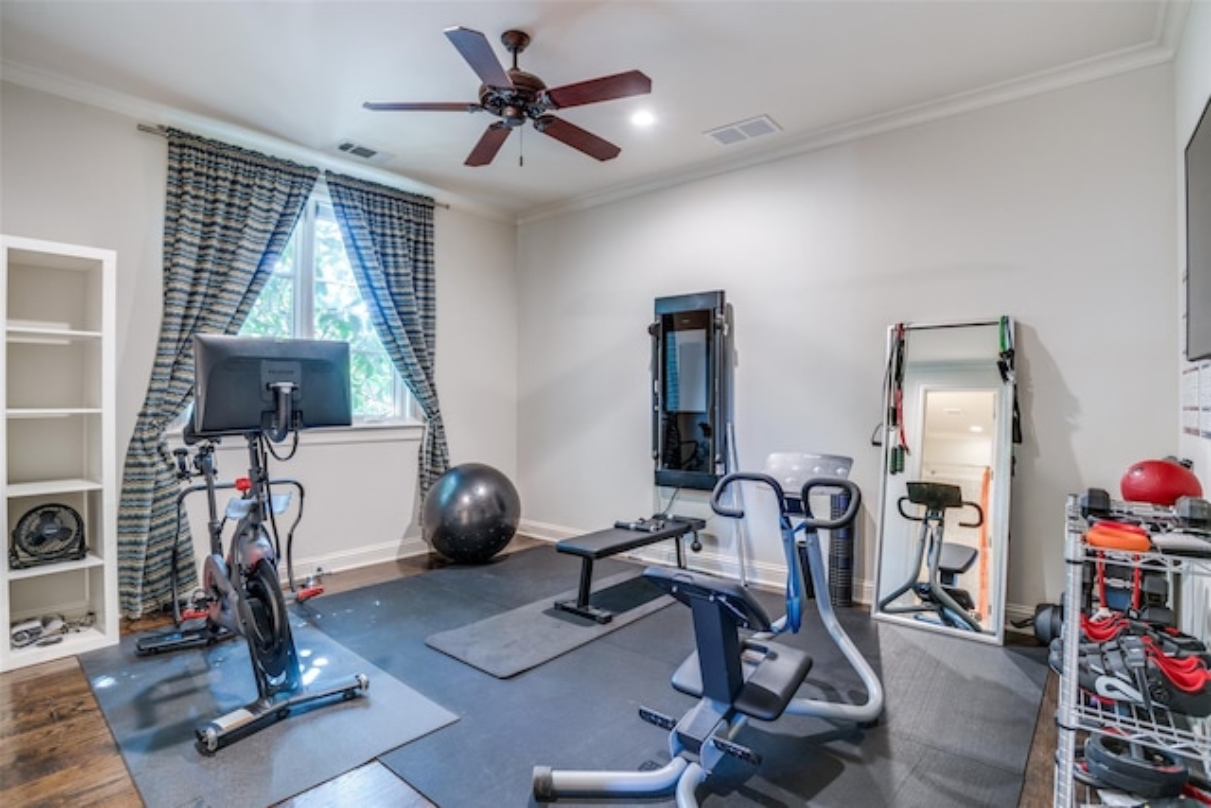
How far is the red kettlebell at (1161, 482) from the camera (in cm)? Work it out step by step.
Opposite edges: (1119, 487), (1202, 488)
True size ≈ 29.5 cm
Apparent size = √((1202 - 1119)² + (488 - 487)²) = 83 px
Focal length ≈ 620 px
Depth = focal length · true size / apparent size = 620 · 29.5 / 83 = 220.4 cm
